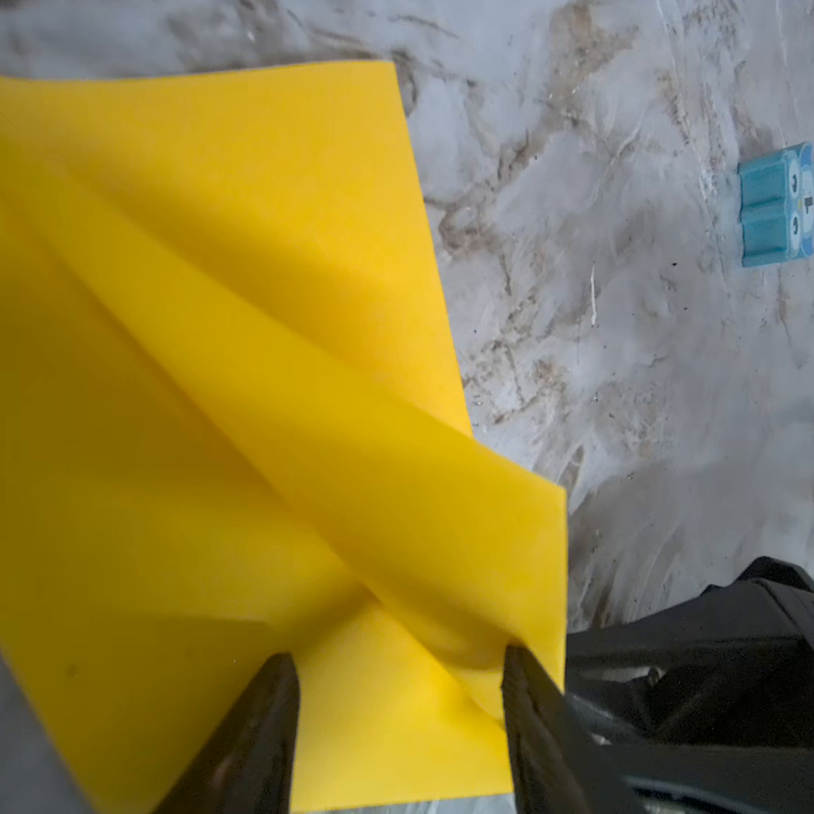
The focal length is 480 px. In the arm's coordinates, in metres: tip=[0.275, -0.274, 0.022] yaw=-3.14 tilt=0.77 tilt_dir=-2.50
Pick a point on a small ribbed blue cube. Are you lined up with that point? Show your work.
Small ribbed blue cube: at (778, 179)
Going straight down, the gripper lands at: (357, 659)
Error right in the image ≈ 0.231 m
Error up in the image ≈ 0.149 m
Image right, in the arm's axes = (cos(yaw), sin(yaw)) = (cos(-3.14), sin(-3.14)) = (-1.000, -0.002)
Image up, in the arm's axes = (-sin(yaw), cos(yaw)) = (0.002, -1.000)
Move = error right × image right + error up × image up = 0.231 × (-1.000, -0.002) + 0.149 × (0.002, -1.000) = (-0.231, -0.149) m
Goal = tip + move = (0.275, -0.274) + (-0.231, -0.149) = (0.044, -0.423) m
Length of the move = √((-0.231)² + (-0.149)²) = 0.275 m
Lined up (within 0.02 m)? 0.275 ≥ 0.02, so no
